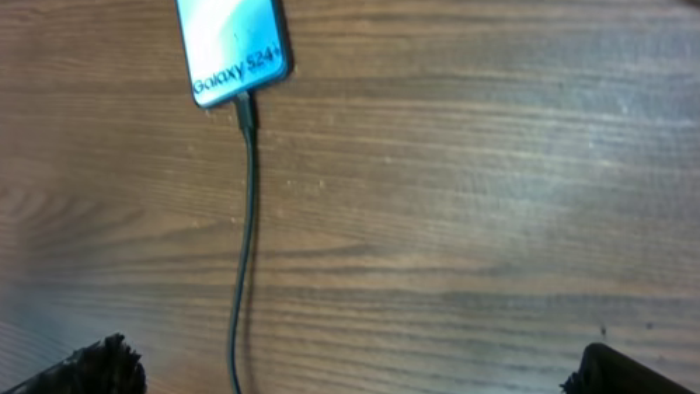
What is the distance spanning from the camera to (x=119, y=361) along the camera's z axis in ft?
0.29

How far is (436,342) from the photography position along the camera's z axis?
0.770 ft

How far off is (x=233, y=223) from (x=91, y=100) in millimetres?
168

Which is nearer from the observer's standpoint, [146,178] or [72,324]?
[146,178]

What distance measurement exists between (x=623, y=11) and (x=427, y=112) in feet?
0.32

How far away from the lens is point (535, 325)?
212mm

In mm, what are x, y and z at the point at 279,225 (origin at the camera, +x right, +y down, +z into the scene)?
(-42, 17, 278)

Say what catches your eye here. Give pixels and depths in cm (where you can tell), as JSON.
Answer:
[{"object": "phone", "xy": [227, 18], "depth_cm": 28.3}, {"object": "cable", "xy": [246, 257]}]

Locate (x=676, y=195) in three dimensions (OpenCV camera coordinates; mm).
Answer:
(137, -1, 186)

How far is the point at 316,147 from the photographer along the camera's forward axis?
0.871 ft

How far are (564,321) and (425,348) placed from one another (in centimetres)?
7.0

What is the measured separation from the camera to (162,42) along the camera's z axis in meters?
0.32

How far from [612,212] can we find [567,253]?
1.03 inches

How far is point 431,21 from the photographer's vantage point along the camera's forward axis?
0.23 m

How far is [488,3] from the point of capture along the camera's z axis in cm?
21.9

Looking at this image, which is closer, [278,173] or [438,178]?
[438,178]

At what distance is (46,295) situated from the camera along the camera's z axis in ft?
1.28

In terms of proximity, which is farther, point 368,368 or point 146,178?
point 146,178
